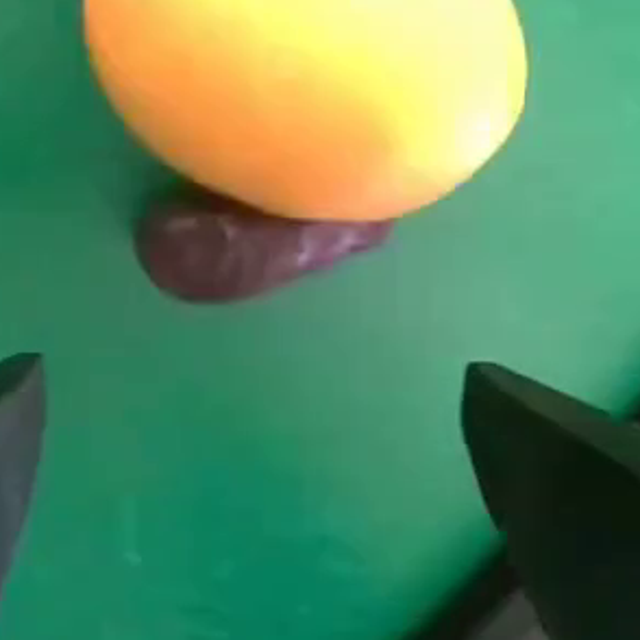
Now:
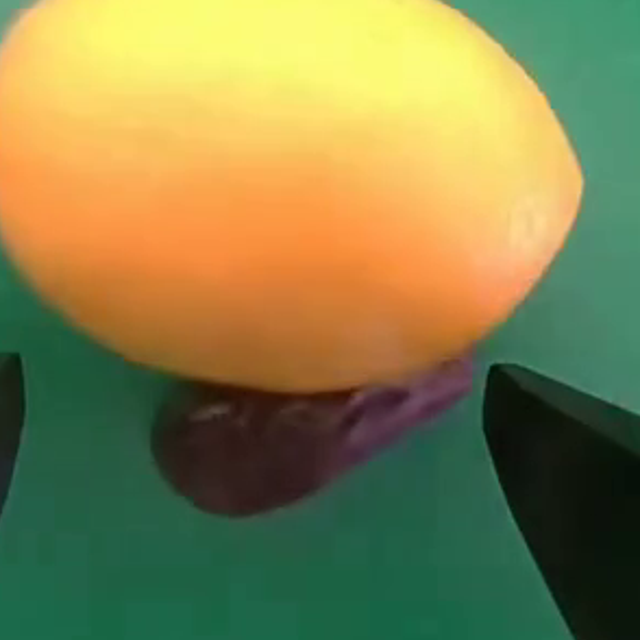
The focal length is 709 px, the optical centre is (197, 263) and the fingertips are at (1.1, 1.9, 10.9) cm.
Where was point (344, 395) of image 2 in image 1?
[298, 225]
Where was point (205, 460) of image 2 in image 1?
[188, 255]
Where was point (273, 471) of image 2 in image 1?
[234, 274]
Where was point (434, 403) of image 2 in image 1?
[357, 246]
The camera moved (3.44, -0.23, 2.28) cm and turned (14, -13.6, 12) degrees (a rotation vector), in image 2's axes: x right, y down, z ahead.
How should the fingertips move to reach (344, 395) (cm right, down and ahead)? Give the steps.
Match in image 1: (298, 225)
Lens distortion: small
With the camera's turn undone = (298, 225) rotated by (-14, 13.6, -12) degrees = (489, 362)
Shift in x = 489 - 344 = 145 px
Pixels from centre = 489 - 197 = 292 px
Depth = (focal length * move right - pixels from centre * move ahead) / shift = (709 * 3.44 - 292 * 2.28) / 145 = (2438.96 - 665.76) / 145 = 1773.2 / 145 = 12.2 cm
Right of the camera = (x - centre x) * depth / focal length = (344 - 197) * 12.2 / 709 = 2.5 cm
Down from the camera = (y - centre y) * depth / focal length = (395 - 263) * 12.2 / 709 = 2.3 cm
Offset = (right, down, depth) - fingertips = (2.5, 2.3, 12.2) - (1.1, 1.9, 10.9) = (1.4, 0.4, 1.3) cm
Between the fingers? maybe
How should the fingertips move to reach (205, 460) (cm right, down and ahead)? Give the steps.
Match in image 1: (188, 255)
Lens distortion: small
With the camera's turn undone = (188, 255) rotated by (-14, 13.6, -12) degrees = (378, 417)
Shift in x = 378 - 205 = 173 px
Pixels from centre = 378 - 197 = 181 px
Depth = (focal length * move right - pixels from centre * move ahead) / shift = (709 * 3.44 - 181 * 2.28) / 173 = (2438.96 - 412.68) / 173 = 2026.28 / 173 = 11.7 cm
Right of the camera = (x - centre x) * depth / focal length = (205 - 197) * 11.7 / 709 = 0.1 cm
Down from the camera = (y - centre y) * depth / focal length = (460 - 263) * 11.7 / 709 = 3.3 cm
Offset = (right, down, depth) - fingertips = (0.1, 3.3, 11.7) - (1.1, 1.9, 10.9) = (-1.0, 1.4, 0.8) cm
Between the fingers? maybe
